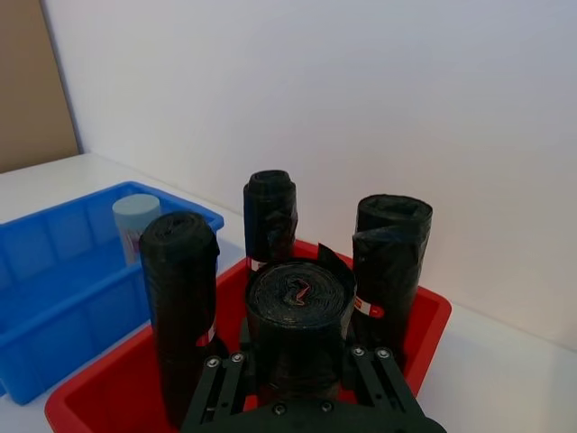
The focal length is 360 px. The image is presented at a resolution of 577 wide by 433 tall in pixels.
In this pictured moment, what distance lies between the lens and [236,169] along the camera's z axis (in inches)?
20.50

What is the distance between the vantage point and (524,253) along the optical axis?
328 millimetres

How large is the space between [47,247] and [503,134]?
0.483m

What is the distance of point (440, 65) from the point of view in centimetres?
31.1

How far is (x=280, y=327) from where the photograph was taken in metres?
0.128

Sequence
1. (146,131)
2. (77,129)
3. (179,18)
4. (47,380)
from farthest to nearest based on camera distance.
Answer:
1. (77,129)
2. (146,131)
3. (179,18)
4. (47,380)

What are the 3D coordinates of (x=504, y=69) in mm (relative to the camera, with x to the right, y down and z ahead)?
(175, -119, 284)

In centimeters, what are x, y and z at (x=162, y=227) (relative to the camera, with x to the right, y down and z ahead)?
(-6.8, 0.6, 19.5)

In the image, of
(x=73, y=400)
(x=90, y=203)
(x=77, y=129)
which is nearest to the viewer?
(x=73, y=400)

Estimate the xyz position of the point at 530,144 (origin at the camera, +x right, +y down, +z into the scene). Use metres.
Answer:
(0.202, -0.060, 0.293)

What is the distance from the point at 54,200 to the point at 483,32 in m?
0.629

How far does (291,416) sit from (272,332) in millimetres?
31

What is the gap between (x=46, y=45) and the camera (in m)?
0.672

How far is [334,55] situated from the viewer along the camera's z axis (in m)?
0.366

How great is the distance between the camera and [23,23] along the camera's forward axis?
0.636m

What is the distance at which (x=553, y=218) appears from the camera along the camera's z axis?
0.994 ft

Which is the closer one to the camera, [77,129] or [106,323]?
[106,323]

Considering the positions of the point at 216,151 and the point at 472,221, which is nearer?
the point at 472,221

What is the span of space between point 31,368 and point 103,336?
57 mm

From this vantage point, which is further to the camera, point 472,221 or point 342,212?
point 342,212

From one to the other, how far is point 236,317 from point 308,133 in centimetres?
22.6

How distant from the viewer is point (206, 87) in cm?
49.2

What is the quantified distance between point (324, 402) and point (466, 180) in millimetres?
288
